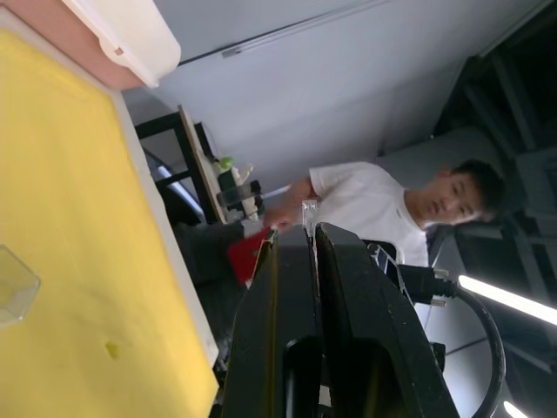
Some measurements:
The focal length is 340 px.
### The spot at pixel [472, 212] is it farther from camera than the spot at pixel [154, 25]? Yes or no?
Yes

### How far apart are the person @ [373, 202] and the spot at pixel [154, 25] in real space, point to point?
73.6cm

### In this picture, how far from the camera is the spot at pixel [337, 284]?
6.8cm

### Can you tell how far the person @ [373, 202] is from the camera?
101.8cm

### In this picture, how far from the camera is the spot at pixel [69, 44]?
46.3cm

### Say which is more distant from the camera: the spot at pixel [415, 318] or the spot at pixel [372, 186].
The spot at pixel [372, 186]

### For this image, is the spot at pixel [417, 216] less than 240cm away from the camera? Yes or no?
Yes

